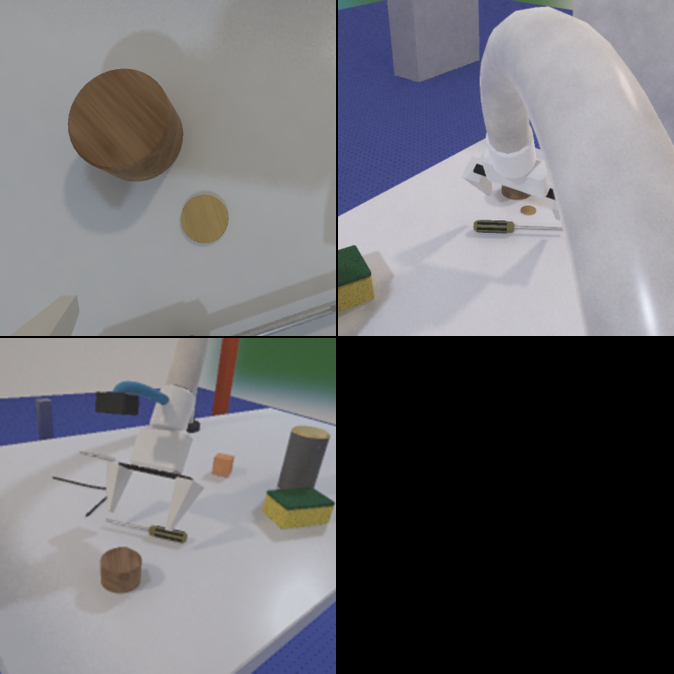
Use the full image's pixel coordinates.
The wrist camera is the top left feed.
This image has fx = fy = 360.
Could you estimate how far the coin located at column 204, row 218 is from the camera? Report lengths in cm.
Answer: About 17.0 centimetres.
Find the real distance, not the image one, between the cylinder located at column 125, row 125 and the coin located at column 204, row 218. Report lengths in cm.
Answer: Close to 5.7 centimetres.
How far is the cylinder located at column 125, row 125 from me, looking through this camera? Report lengths in cm.
Answer: 15.7 centimetres.
From this vantage point, how far off is the point at column 243, row 125? Report lengths in cm.
Answer: Estimated at 17.7 centimetres.
what is the distance from camera to the point at column 33, row 234 minus the distance to the point at column 138, row 166
Report lengths in cm.
Answer: 3.6 centimetres.
how far is it the point at column 138, row 166 to the point at column 33, row 234
Report lengths in cm.
Answer: About 7.6 centimetres.
Is the camera more than 7 centimetres away from the point at column 101, row 79? (Y/N)
Answer: Y
The point at column 310, row 3 — depth? Report lengths in cm.
Answer: It's about 18.1 centimetres away.
